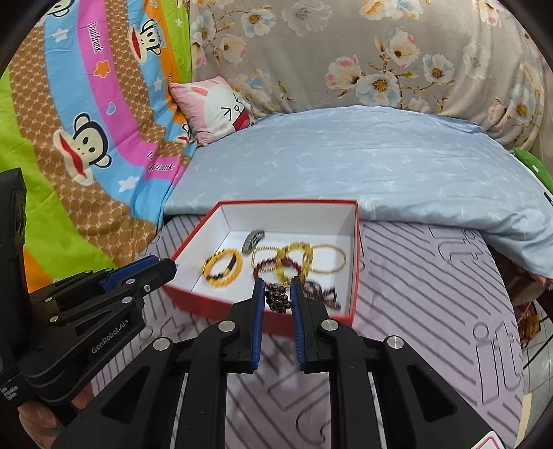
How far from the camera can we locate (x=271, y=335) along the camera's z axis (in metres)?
0.221

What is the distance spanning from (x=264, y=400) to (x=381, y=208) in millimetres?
312

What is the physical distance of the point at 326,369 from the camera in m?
0.065

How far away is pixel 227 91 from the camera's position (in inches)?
34.06

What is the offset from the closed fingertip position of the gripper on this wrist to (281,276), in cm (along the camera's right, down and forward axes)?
(0.3, 2.3, 15.2)

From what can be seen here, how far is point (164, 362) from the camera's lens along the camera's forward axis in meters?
0.055

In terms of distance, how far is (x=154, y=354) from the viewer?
0.058m

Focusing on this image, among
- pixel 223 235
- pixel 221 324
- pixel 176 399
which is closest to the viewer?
pixel 176 399

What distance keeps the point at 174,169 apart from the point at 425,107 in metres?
1.117

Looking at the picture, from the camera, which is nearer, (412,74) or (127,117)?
(127,117)

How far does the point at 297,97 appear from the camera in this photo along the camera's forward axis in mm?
914

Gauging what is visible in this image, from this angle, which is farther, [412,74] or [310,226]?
[412,74]

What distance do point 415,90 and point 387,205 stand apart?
85.9 centimetres

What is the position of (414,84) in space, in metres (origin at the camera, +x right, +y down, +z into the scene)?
(0.630, -0.683, 0.659)

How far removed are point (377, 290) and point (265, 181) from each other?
0.311 m

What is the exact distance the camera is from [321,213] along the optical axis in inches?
12.34

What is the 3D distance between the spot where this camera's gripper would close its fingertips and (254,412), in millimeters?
144

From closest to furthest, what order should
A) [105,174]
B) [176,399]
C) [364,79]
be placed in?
[176,399] < [105,174] < [364,79]

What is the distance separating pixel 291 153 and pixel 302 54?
627 mm

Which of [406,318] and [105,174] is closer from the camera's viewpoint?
[406,318]

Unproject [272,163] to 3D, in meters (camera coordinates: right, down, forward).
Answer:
(-0.014, -0.170, 0.513)

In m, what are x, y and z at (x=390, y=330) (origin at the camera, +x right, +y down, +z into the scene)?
(0.124, 0.107, 0.194)

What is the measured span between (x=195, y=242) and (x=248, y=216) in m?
0.102

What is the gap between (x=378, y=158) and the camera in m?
0.451

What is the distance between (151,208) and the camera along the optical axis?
0.453m

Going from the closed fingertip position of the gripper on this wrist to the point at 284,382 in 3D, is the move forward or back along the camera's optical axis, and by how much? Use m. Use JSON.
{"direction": "forward", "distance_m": 0.047}

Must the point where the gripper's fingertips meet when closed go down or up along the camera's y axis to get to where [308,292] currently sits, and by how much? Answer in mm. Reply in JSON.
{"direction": "down", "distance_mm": 36}
